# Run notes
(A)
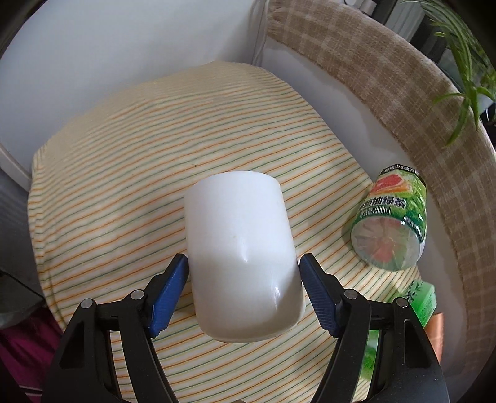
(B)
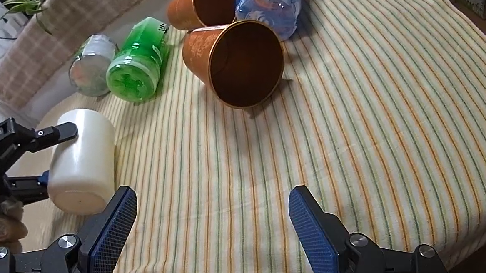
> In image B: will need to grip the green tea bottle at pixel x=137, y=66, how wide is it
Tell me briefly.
I'd put it at 6.1 centimeters.
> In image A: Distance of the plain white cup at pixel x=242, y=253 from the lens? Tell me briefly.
Close to 9.6 centimeters.
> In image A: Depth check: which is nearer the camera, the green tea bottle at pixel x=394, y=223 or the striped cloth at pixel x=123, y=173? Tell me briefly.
It looks like the green tea bottle is nearer.
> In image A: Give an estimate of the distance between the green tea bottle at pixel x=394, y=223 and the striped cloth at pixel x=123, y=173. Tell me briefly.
Looks like 27.1 centimeters.
